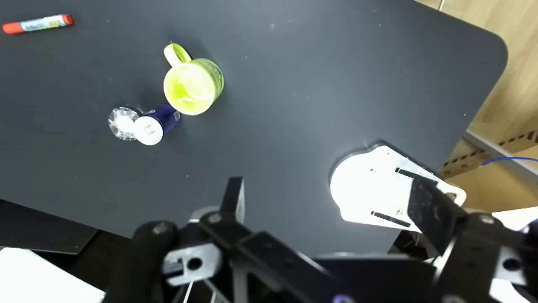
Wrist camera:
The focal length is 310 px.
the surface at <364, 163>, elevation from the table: 2.0 cm
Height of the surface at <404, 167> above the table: 1.9 cm
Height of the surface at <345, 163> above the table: 1.9 cm
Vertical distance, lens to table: 60.5 cm
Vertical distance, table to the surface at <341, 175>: 1.9 cm
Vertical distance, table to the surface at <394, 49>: 0.0 cm
